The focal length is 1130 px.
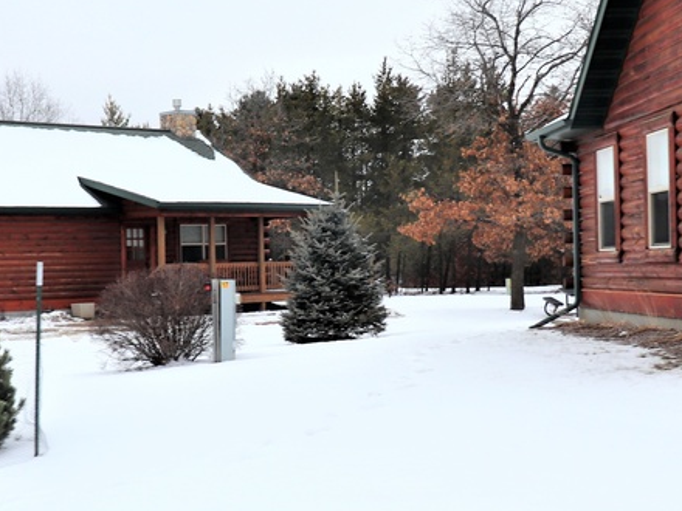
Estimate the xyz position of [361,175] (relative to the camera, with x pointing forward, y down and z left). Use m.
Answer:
(55.70, -3.90, -0.99)

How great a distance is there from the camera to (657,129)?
15461 mm

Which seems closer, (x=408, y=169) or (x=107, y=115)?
(x=408, y=169)

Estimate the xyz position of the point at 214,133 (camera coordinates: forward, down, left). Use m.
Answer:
(55.89, -6.01, 6.26)

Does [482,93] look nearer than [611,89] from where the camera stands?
No

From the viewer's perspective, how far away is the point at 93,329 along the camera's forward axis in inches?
643

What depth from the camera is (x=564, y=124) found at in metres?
17.3

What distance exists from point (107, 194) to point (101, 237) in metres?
1.23

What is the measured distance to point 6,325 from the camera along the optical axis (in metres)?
26.3

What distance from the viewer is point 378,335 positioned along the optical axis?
766 inches

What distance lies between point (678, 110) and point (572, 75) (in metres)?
17.9

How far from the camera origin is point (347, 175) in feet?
182

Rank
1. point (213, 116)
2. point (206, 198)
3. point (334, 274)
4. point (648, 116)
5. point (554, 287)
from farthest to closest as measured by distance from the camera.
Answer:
point (213, 116)
point (554, 287)
point (206, 198)
point (334, 274)
point (648, 116)

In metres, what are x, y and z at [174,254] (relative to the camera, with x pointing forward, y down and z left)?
(31.70, -0.02, 4.69)

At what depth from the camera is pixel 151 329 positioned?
15.7m

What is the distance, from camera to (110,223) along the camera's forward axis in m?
31.4

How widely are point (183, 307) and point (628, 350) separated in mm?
6056

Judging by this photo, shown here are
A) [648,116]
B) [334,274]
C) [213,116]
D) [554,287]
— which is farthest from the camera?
[213,116]

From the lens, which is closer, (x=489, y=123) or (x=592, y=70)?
(x=592, y=70)

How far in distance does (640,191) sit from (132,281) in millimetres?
7283

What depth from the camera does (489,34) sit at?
31372 millimetres

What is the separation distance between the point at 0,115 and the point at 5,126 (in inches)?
1168

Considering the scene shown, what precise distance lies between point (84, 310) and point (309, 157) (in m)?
26.3
